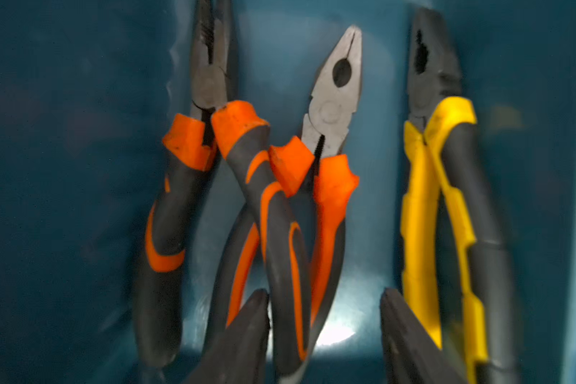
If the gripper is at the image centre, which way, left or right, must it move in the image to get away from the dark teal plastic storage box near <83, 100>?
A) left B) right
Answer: B) right
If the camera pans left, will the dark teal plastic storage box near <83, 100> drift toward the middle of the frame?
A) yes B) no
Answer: A) yes
